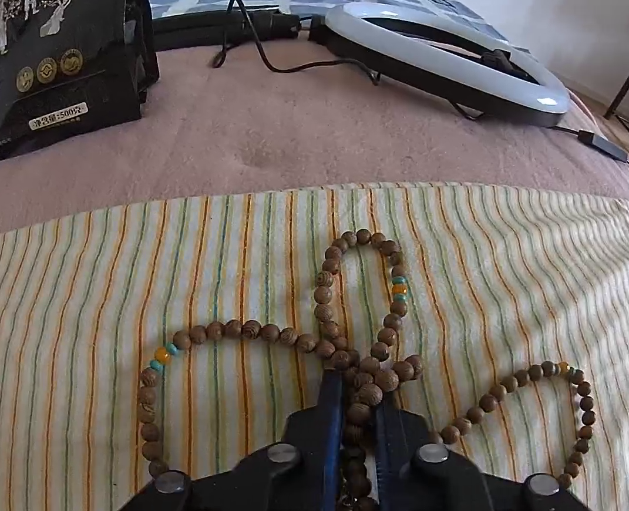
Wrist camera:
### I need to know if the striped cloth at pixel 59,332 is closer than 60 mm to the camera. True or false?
False.

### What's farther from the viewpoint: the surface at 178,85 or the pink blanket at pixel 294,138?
The surface at 178,85.

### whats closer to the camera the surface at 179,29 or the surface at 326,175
The surface at 326,175.

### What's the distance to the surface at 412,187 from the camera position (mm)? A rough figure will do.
174 mm.

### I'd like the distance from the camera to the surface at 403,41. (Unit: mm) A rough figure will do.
227 mm.

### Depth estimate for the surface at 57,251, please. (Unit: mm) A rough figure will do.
135 mm.

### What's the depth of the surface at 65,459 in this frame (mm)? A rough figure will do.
87 mm.

